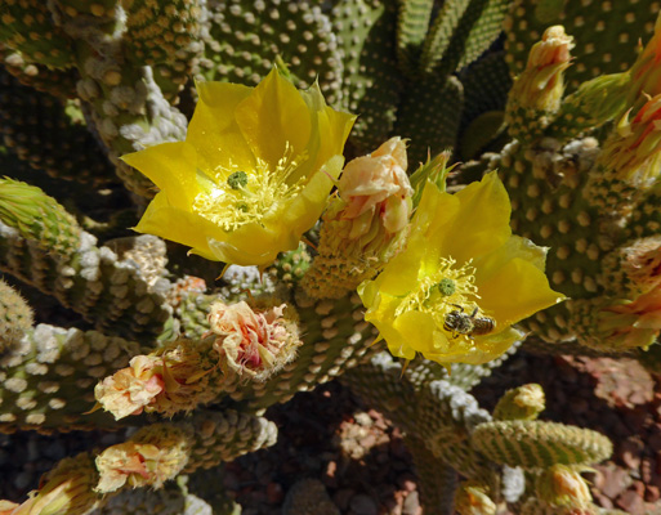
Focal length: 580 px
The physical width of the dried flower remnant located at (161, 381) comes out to 1.7 centimeters.
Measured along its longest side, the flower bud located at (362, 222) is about 4.1 centimeters.
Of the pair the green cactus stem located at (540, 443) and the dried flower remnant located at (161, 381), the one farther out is the green cactus stem.
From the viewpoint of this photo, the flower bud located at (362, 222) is 13.5 centimeters away.
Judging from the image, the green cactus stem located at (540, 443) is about 5.1 centimeters long.
